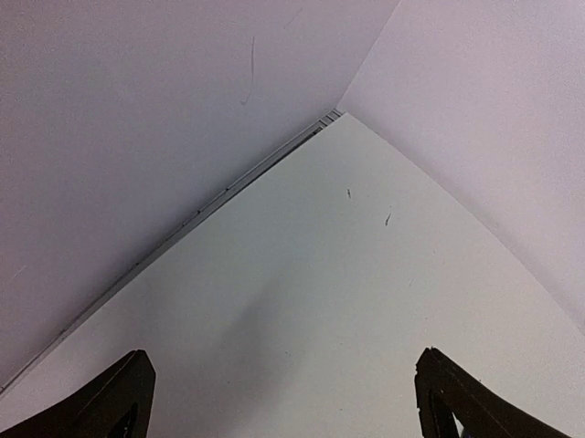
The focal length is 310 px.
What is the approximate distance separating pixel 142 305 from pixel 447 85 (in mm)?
519

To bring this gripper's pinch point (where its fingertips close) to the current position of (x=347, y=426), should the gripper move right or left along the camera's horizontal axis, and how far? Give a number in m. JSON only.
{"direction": "right", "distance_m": 0.054}

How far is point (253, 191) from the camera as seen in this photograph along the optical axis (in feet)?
1.114

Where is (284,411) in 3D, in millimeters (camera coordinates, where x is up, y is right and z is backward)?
(-155, 0, -211)

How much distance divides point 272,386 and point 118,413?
0.175 meters

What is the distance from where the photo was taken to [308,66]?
0.293 m

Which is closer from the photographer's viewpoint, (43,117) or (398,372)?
(43,117)

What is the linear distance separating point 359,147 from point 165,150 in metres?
0.358

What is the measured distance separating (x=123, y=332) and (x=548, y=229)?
0.675m

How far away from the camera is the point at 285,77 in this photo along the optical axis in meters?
0.269

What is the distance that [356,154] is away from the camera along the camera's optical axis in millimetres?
463

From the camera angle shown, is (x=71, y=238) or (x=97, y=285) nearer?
(x=71, y=238)

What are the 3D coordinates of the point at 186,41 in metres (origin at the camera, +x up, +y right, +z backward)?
(0.086, -0.049, -0.134)

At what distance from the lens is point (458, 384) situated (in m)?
0.067

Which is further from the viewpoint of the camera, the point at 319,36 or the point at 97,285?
the point at 319,36

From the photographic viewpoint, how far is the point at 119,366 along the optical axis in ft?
0.254

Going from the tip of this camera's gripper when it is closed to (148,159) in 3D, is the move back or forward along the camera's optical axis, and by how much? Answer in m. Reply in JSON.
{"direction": "forward", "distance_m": 0.082}

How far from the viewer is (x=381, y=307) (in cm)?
30.6

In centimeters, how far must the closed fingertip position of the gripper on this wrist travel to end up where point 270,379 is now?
15.3

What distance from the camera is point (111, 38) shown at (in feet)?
0.315

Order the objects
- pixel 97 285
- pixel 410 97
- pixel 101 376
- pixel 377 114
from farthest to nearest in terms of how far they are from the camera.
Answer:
pixel 377 114 > pixel 410 97 > pixel 97 285 > pixel 101 376

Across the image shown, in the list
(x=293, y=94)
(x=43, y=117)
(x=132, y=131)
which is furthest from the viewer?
(x=293, y=94)

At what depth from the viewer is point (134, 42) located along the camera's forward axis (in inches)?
4.25

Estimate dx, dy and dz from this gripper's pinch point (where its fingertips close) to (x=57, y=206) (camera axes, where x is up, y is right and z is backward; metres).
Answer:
(0.056, -0.113, -0.035)

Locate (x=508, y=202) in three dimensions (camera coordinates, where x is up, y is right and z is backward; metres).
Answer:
(0.021, 0.414, -0.473)

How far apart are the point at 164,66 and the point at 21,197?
0.092 meters

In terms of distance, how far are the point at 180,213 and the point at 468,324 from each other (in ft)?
1.205
